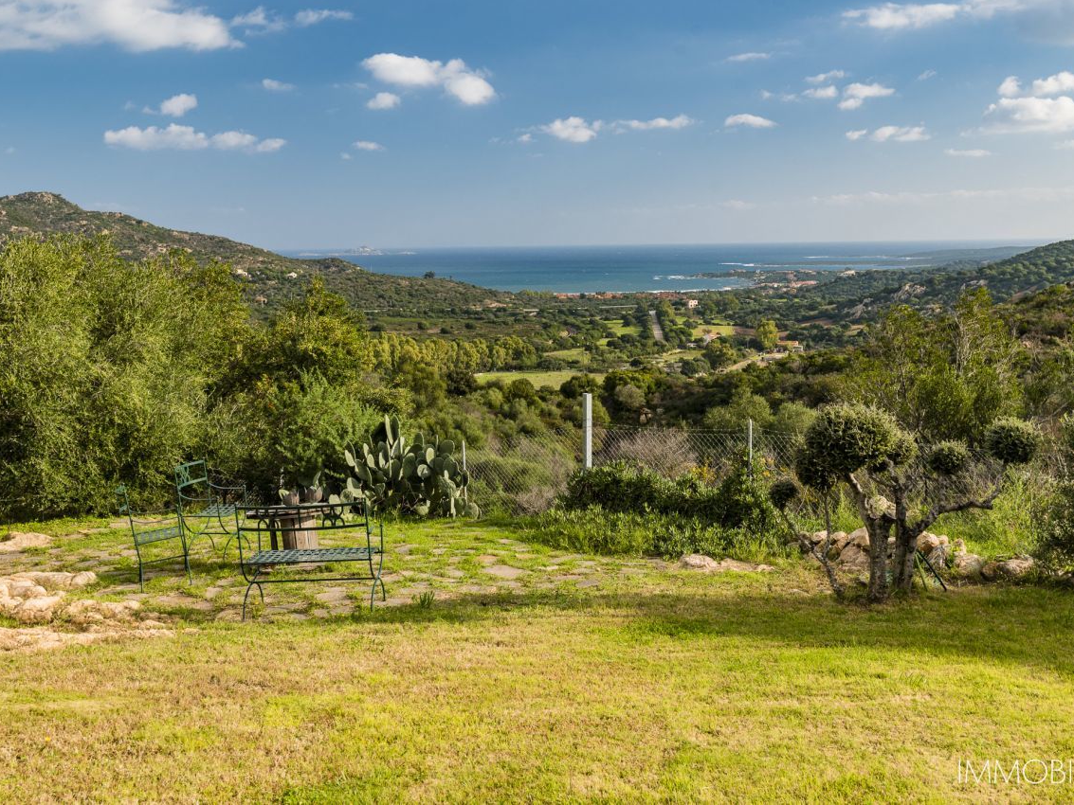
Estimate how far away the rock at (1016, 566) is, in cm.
668.0
